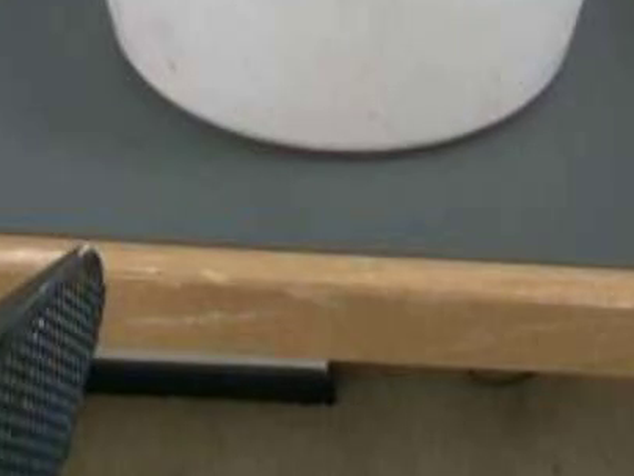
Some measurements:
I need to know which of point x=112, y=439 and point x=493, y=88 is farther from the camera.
Point x=112, y=439
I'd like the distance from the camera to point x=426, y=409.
116.2 centimetres
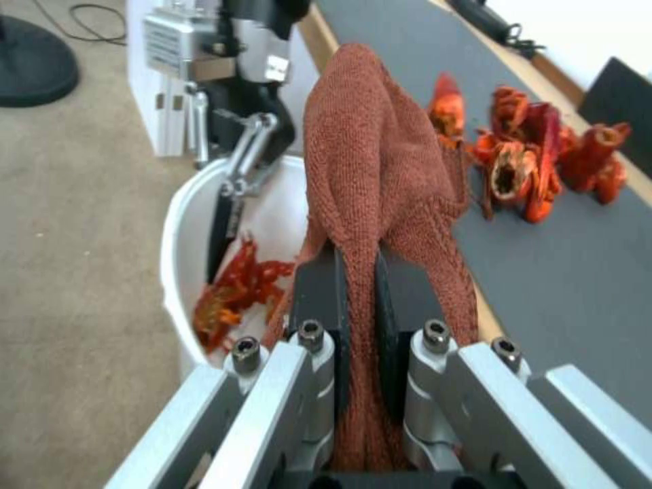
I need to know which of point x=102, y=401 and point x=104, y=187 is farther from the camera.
Point x=104, y=187
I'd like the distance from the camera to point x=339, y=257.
11.8 centimetres
